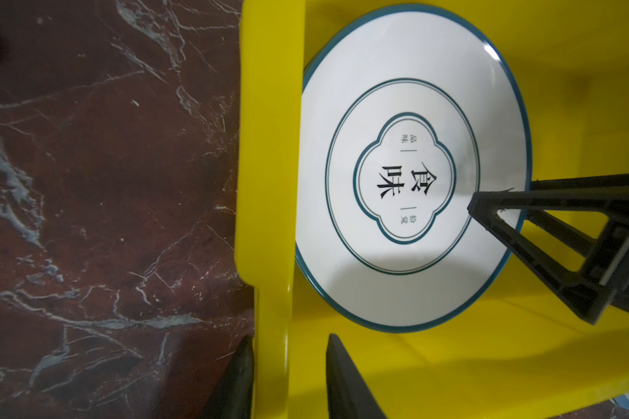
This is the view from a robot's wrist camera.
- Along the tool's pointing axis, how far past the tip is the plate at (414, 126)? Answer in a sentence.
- Counting only the direction the gripper points, the plate at (414, 126) is ahead of the jaw tips by 4.7 inches.
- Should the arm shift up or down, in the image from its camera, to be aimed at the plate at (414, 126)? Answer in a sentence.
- As shown by the wrist cam, the gripper reaches the plate at (414, 126) in aim by moving up.
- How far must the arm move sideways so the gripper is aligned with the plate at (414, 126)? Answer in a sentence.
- Seen from the wrist camera, the plate at (414, 126) is offset from the fingertips by 3.6 inches to the right.
